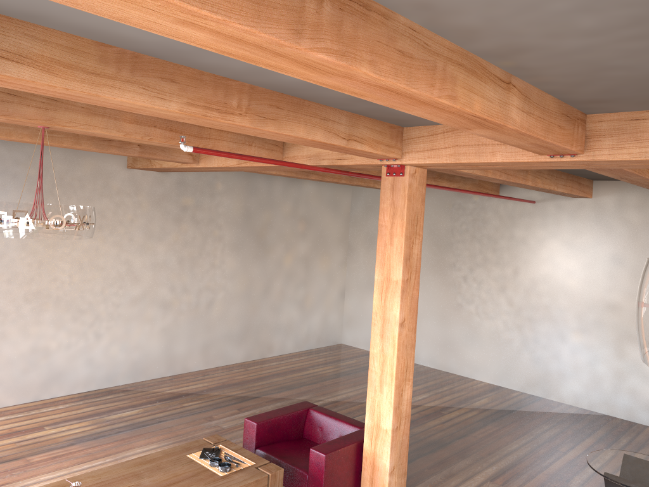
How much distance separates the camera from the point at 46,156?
23.3 ft

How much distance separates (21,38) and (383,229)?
3.22m

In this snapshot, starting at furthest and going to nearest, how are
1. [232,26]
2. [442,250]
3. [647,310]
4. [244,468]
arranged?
[442,250], [244,468], [232,26], [647,310]

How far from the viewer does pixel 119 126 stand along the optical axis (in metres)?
4.42

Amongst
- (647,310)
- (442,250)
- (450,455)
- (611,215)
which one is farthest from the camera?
(442,250)

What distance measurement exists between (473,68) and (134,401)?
6530mm

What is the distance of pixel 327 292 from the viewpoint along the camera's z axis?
11144mm

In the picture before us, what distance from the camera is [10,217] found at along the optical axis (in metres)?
3.77

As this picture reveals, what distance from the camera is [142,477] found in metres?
4.22

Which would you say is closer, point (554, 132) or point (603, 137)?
point (554, 132)

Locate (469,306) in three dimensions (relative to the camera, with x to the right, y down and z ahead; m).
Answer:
(2.50, 1.53, 9.64)

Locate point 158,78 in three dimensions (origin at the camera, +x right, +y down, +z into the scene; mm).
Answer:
(-898, -748, 3031)

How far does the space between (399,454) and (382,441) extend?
21cm

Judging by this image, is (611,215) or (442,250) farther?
(442,250)

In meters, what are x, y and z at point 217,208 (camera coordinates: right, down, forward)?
(-1.73, -0.15, 9.09)

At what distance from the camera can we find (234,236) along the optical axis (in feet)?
30.7

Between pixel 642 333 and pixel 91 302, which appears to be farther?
pixel 91 302

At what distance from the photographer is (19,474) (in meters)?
5.25

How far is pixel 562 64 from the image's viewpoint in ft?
8.69

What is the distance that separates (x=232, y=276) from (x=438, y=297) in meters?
3.68

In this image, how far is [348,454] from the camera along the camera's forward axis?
495cm

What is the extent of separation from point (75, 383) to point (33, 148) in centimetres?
314

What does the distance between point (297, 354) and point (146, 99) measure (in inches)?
319
